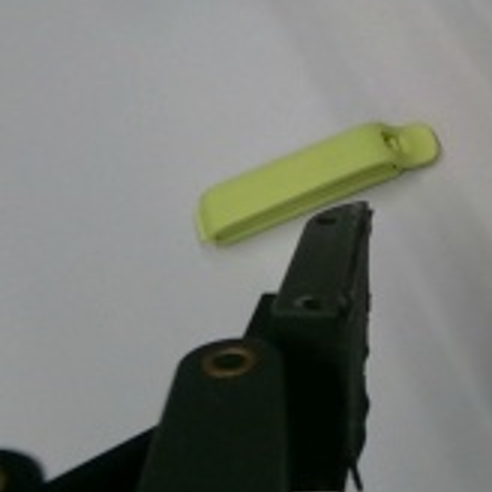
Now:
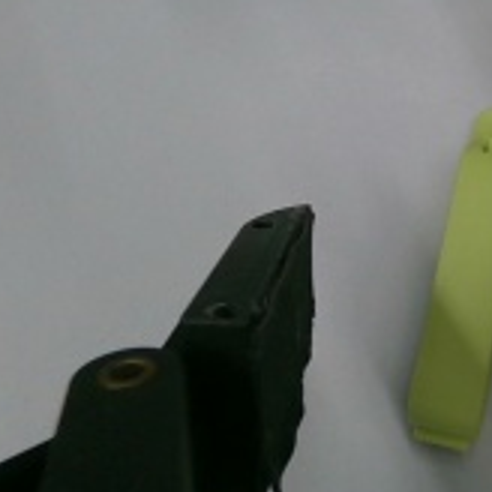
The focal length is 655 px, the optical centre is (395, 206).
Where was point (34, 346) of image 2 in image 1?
out of view
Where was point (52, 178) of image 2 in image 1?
out of view
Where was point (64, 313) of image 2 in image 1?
out of view
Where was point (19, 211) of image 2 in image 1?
out of view
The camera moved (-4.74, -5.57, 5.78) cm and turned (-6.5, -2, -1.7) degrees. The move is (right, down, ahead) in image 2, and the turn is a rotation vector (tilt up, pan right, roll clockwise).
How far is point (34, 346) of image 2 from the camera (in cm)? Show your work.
In image 1: out of view, so can't triangulate
Depth ~ 14.4 cm
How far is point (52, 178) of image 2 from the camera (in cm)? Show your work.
In image 1: out of view, so can't triangulate
Depth ~ 15.7 cm
